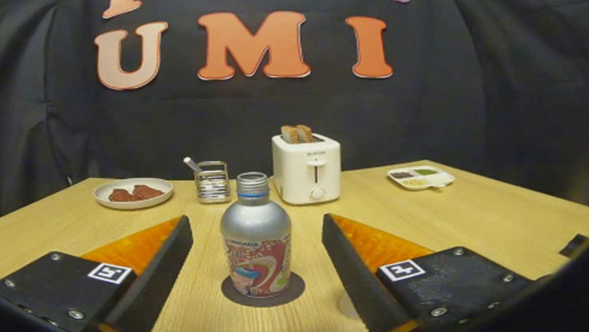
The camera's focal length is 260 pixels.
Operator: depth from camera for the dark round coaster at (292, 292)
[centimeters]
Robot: approx. 27.1 cm
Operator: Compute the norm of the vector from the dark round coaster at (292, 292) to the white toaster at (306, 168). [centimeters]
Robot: approx. 28.1 cm
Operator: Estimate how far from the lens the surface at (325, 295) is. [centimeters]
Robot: approx. 26.3 cm
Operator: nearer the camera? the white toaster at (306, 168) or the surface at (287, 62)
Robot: the white toaster at (306, 168)
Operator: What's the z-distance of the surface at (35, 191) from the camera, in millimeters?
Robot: approx. 593 mm
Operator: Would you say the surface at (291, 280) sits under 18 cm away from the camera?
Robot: no
